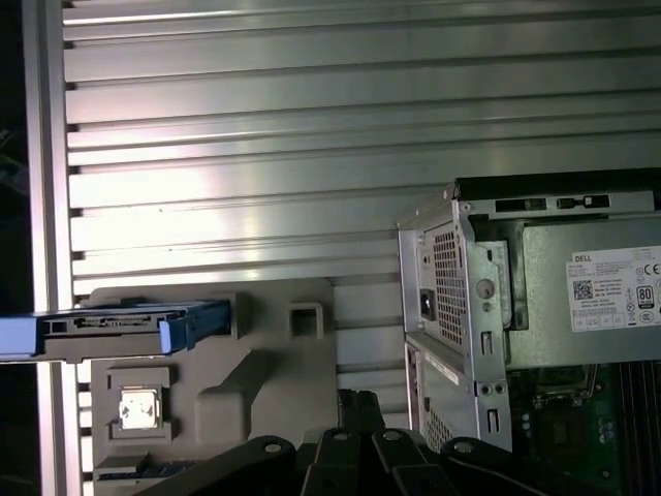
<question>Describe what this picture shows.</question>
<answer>A black gripper is above a ridged metal surface, with an open computer case on the right and a grey holder with computer parts on the left.</answer>
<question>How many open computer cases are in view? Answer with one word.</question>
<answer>One</answer>
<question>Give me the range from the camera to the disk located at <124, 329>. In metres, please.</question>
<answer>0.216 m.</answer>
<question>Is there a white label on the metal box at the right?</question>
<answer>Yes, there is a white label on it.</answer>
